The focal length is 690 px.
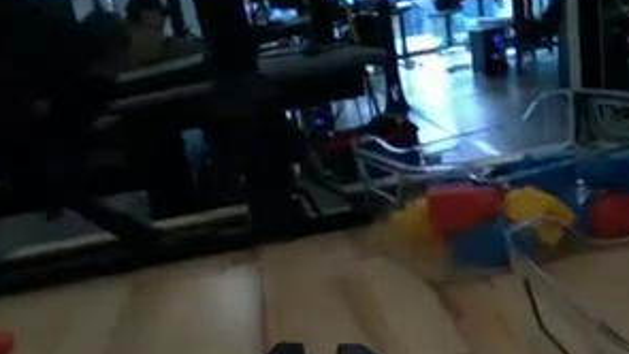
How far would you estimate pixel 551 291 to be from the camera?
0.538 m

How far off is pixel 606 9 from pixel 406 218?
4.252 metres

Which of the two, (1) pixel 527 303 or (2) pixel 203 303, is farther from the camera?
(2) pixel 203 303

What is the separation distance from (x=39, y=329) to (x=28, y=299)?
0.099 m

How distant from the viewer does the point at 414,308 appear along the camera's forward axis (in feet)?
1.793

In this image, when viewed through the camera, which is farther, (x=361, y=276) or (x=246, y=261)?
(x=246, y=261)

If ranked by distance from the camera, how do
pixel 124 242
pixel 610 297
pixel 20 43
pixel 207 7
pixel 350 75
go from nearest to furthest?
pixel 20 43 < pixel 610 297 < pixel 207 7 < pixel 124 242 < pixel 350 75

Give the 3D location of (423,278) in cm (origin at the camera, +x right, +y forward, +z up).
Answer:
(9.3, 60.0, -8.8)

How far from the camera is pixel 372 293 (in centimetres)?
58.8

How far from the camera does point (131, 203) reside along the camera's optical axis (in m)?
1.155

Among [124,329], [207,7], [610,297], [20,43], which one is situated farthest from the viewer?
[207,7]

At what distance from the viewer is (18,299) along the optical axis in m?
0.719

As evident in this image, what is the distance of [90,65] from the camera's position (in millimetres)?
502

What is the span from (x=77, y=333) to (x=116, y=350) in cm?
7.0

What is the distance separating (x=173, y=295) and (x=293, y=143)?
0.214 meters

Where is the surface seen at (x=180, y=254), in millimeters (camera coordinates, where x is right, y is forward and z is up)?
(-149, 755, -86)

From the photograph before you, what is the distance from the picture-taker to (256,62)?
0.721m

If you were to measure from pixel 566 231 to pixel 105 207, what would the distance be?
461mm

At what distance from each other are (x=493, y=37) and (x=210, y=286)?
12.993 feet

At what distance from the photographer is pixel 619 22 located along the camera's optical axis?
4.475 metres

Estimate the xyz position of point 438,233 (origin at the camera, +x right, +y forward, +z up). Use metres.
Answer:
(0.108, 0.622, -0.051)

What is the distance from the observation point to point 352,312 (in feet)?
1.823

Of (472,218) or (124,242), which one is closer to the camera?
(472,218)
